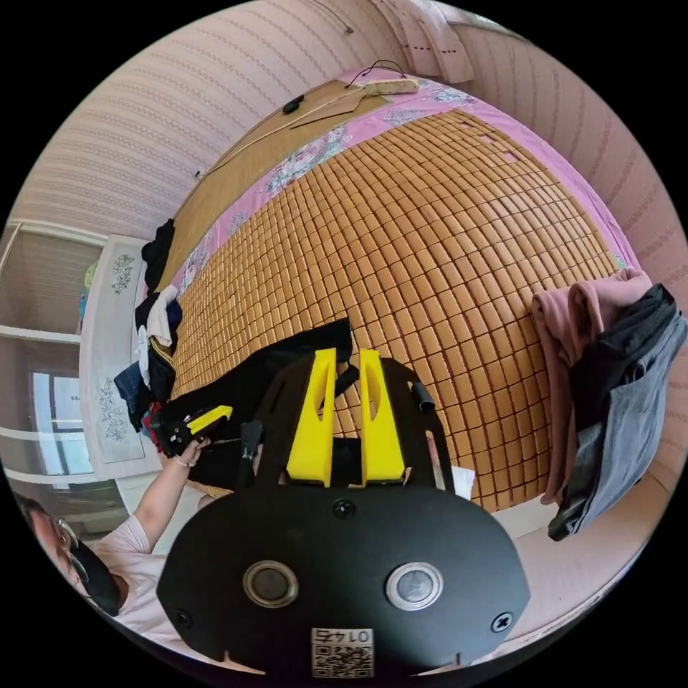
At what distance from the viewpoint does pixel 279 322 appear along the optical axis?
1.261ft

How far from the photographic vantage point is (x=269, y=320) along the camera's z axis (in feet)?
1.303

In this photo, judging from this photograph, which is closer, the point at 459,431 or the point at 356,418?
the point at 459,431

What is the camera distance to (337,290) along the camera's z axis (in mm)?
330

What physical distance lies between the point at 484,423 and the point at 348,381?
203 millimetres

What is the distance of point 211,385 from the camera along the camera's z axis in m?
0.488

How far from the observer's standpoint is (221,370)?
47.6 cm

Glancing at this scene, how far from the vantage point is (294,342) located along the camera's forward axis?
0.355m

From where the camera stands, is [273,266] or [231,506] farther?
[273,266]

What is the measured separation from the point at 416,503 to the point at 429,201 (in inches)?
15.17

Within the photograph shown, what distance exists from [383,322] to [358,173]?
0.337 metres

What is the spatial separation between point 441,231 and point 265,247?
1.265 ft

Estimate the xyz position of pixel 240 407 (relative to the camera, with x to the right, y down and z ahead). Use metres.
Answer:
(-0.235, 0.132, 0.421)

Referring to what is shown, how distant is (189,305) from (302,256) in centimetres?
54.4

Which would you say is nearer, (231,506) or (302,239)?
(231,506)

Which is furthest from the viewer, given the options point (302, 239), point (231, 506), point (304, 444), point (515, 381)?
point (302, 239)

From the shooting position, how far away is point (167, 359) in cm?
61.6

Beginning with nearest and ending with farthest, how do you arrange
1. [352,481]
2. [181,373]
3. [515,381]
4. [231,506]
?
[231,506]
[515,381]
[352,481]
[181,373]

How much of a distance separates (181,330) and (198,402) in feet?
1.026

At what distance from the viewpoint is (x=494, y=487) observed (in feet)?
0.633

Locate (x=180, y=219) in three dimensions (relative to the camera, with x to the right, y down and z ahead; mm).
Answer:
(-1073, -870, 905)

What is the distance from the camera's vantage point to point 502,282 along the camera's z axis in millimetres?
214

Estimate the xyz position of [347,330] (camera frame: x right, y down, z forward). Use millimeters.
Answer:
(10, -30, 312)
